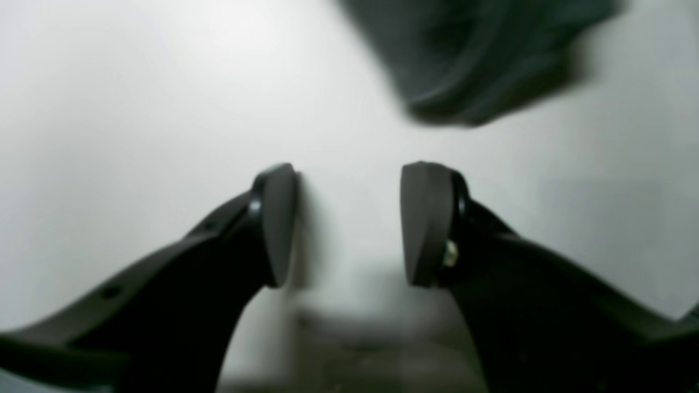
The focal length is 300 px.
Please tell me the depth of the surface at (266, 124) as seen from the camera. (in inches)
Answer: 4.7
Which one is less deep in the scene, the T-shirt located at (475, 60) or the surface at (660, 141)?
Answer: T-shirt located at (475, 60)
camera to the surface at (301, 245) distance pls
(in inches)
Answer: 5.3
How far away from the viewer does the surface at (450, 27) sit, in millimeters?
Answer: 98
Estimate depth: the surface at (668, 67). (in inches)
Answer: 4.7
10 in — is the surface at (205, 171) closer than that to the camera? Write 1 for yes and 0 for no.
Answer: 1
